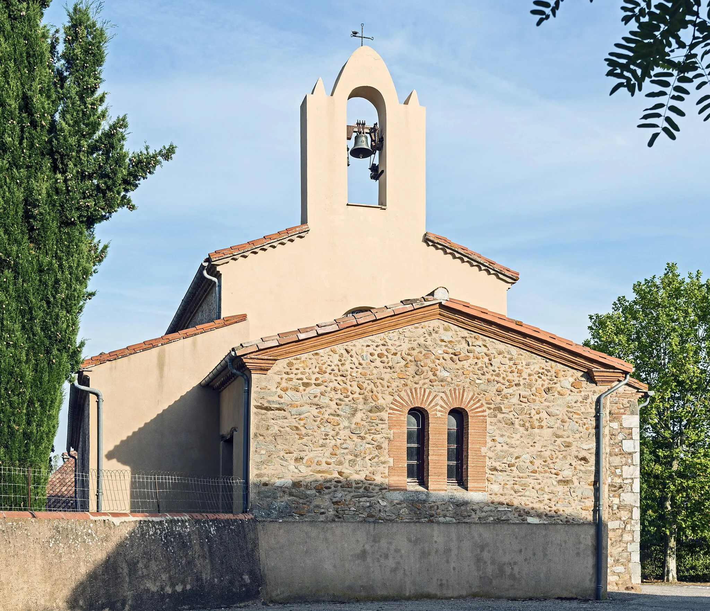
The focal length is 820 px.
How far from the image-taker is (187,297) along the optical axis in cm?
1959

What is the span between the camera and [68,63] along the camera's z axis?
14.7m

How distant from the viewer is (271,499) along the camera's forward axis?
12.4 m

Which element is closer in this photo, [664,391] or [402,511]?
[402,511]

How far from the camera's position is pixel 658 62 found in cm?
443

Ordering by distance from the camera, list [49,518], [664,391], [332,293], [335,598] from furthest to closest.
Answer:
[664,391] > [332,293] > [335,598] > [49,518]

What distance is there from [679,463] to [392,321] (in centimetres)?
1900

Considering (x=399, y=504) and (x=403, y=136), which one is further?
(x=403, y=136)

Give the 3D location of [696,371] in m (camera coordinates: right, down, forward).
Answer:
(11.72, 2.27, 28.23)

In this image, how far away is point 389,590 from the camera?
12750mm

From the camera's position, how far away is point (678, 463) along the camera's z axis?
93.2ft

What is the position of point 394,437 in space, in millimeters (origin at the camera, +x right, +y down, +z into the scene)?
(629, 2121, 13148)

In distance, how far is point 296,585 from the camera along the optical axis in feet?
40.2

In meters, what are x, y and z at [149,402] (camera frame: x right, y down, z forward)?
(-3.91, 1.84, 15.62)

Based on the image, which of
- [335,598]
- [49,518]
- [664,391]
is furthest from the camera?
[664,391]

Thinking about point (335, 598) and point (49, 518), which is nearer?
point (49, 518)

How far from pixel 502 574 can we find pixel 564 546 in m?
1.17

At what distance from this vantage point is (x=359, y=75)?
58.0ft

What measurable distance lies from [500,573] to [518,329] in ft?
13.1

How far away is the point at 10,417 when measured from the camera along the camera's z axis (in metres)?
13.1

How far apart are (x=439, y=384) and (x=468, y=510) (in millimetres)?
2079

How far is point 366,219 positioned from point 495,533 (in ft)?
24.6

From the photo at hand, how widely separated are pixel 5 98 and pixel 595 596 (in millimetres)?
12862
